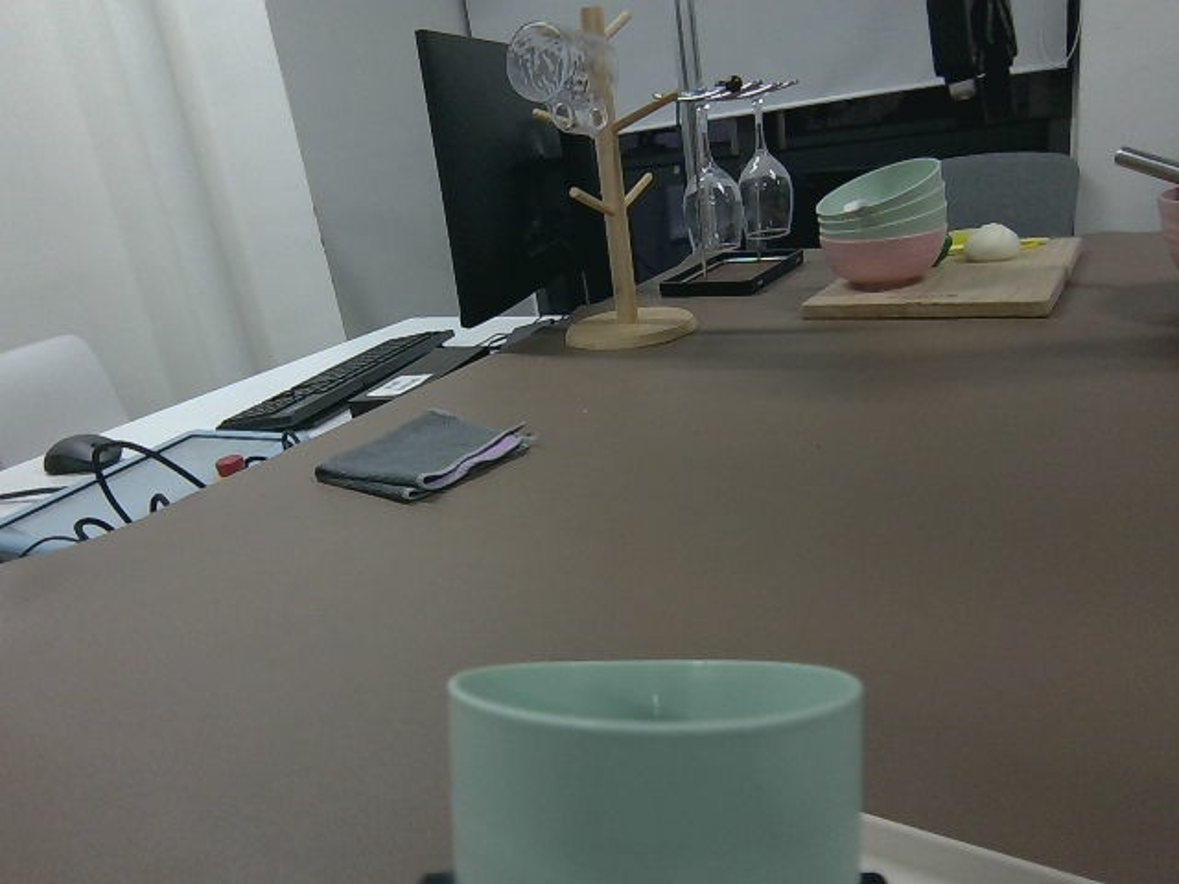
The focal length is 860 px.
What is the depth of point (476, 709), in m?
0.140
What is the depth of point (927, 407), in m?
0.621
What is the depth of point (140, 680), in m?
0.424
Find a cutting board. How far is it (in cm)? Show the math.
Position in the image: (1021, 286)
Edge pixels: (818, 318), (1068, 274)
Span in the image = sqrt((1068 - 818)**2 + (318 - 274)**2) = 254 px
Physical span ~ 25.3 cm
Distance = focal length * physical span / span in the image = 860 * 25.3 / 254 = 85.7 cm
